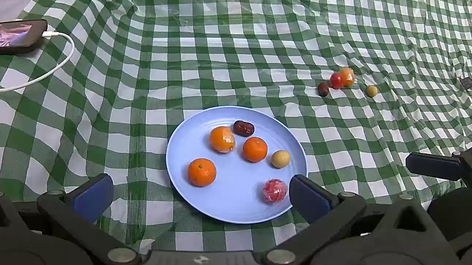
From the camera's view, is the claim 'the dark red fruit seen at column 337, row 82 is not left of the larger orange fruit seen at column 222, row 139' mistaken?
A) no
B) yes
A
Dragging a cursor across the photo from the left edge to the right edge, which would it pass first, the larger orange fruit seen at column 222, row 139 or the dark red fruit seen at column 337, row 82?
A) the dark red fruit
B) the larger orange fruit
B
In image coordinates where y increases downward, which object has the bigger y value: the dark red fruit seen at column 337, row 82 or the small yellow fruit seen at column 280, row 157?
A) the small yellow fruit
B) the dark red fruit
A
